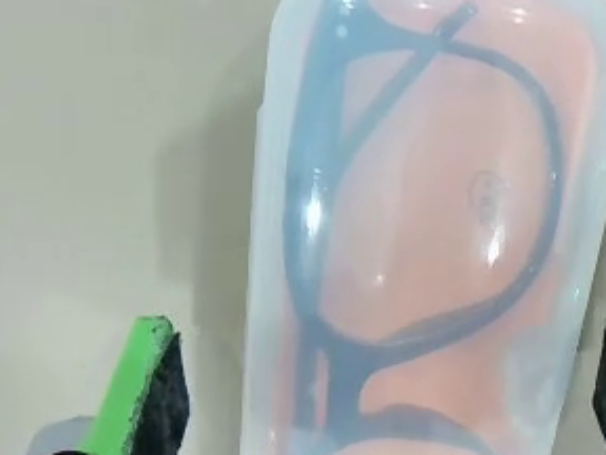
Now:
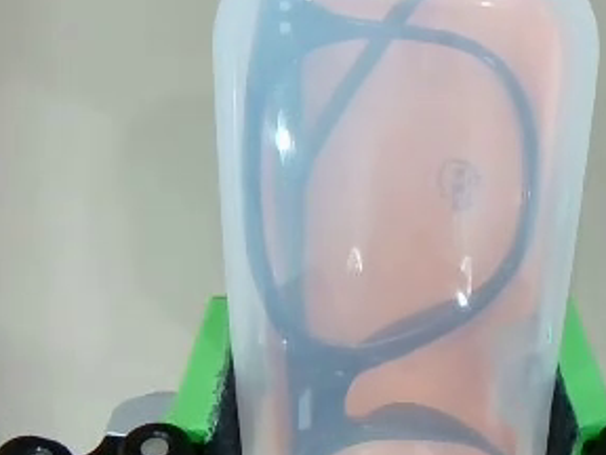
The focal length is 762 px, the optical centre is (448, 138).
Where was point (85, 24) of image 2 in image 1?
[7, 112]
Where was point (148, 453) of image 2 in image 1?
on the gripper
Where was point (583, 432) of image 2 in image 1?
on the gripper
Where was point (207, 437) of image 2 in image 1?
on the gripper
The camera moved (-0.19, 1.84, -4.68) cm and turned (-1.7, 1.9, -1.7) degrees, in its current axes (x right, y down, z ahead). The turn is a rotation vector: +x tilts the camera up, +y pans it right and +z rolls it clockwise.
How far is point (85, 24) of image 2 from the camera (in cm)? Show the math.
In image 1: (7, 112)
Lens distortion: too large to triangulate
Estimated depth: about 19.2 cm
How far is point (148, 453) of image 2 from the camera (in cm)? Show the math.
In image 1: it moves with the camera, so can't triangulate
Estimated depth: about 9.1 cm
